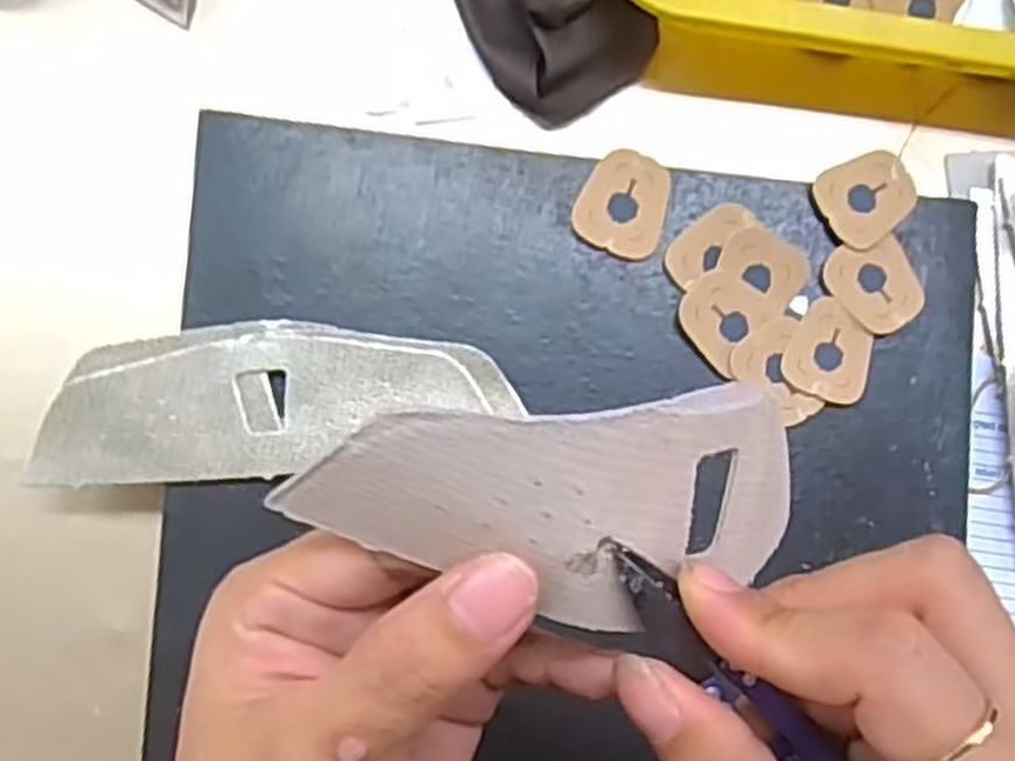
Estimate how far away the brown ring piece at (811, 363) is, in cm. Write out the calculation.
Edge pixels: (834, 299), (794, 390)
True size ≈ 3.8 cm
Size in pixels = √((834 - 794)² + (390 - 299)²) = 99 px
Focal length ≈ 940 px
Depth = focal length × true size / size in pixels = 940 × 3.8 / 99 = 36.1 cm
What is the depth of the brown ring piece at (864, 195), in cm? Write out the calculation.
Edge pixels: (827, 224), (909, 172)
True size ≈ 3.8 cm
Size in pixels = √((909 - 827)² + (224 - 172)²) = 97 px
Depth = focal length × true size / size in pixels = 940 × 3.8 / 97 = 36.8 cm
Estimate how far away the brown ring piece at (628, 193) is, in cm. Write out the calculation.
Edge pixels: (646, 156), (604, 251)
True size ≈ 3.9 cm
Size in pixels = √((646 - 604)² + (251 - 156)²) = 104 px
Depth = focal length × true size / size in pixels = 940 × 3.9 / 104 = 35.2 cm
